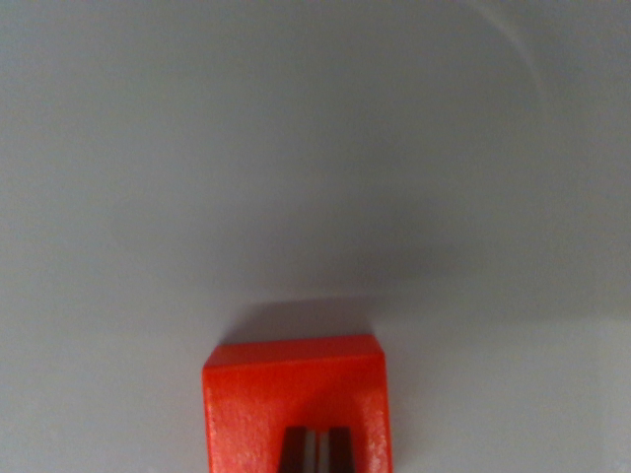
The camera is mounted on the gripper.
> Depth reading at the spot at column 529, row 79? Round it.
~0.16 m.
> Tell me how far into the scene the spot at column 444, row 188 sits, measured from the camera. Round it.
~0.16 m.
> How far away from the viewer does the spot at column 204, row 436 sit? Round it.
~0.17 m.
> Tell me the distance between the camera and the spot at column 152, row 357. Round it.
~0.17 m.
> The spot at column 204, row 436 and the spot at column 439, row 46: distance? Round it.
~0.12 m.
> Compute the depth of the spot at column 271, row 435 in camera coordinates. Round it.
~0.15 m.
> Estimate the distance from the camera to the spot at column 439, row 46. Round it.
~0.16 m.
